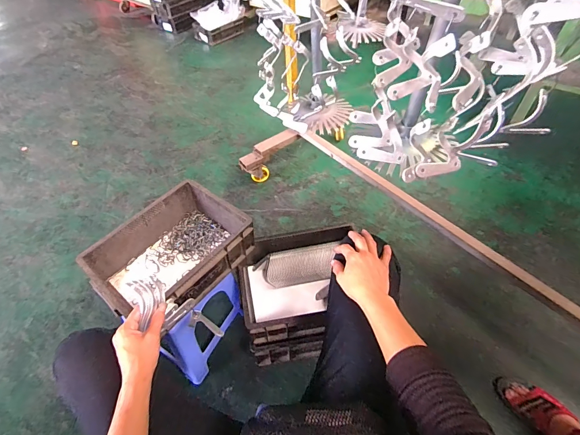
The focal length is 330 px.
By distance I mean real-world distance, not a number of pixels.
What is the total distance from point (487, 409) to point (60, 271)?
4.540ft

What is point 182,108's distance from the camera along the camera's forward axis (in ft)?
6.183

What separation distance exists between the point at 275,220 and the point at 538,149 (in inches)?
43.04

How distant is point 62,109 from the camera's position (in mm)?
1917

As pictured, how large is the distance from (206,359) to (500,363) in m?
0.761

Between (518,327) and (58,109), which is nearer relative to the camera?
(518,327)

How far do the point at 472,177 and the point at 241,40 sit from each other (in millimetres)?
1974

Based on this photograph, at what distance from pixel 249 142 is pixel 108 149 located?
0.735m

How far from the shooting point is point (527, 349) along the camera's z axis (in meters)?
1.012

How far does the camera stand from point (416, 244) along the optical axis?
1221 millimetres

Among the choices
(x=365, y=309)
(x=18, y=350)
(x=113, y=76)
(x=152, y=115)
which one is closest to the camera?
(x=365, y=309)

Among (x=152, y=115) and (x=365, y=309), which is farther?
(x=152, y=115)

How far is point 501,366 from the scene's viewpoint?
92.6 centimetres

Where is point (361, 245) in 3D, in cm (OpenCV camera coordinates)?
(12.2, 4.8, 60.6)

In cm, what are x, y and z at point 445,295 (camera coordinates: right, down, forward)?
(48.7, 24.4, 113.1)

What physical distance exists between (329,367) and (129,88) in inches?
85.41

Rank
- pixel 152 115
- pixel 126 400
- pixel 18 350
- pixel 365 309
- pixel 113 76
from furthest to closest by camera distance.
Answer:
pixel 113 76 → pixel 152 115 → pixel 18 350 → pixel 365 309 → pixel 126 400

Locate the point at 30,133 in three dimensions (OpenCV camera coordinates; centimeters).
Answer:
(-148.8, -48.2, 170.7)

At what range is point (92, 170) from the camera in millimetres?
1472

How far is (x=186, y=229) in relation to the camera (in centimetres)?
87.8

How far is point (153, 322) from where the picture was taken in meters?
0.495

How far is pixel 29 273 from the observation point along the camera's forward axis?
1.110 m

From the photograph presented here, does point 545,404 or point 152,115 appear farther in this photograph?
point 152,115
